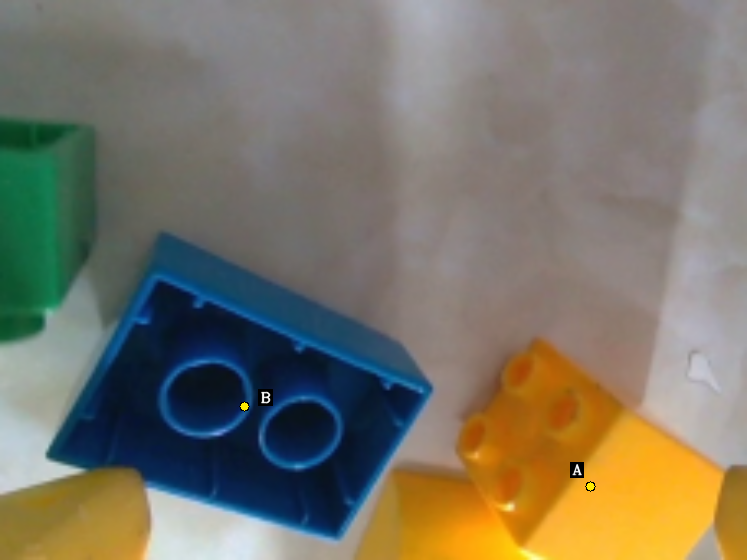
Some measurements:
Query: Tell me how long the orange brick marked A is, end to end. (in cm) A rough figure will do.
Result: 5
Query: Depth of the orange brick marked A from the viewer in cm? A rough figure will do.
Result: 11
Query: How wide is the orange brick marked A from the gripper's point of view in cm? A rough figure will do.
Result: 3
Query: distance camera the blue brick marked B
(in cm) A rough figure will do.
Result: 10
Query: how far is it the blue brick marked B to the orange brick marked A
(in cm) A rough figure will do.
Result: 6
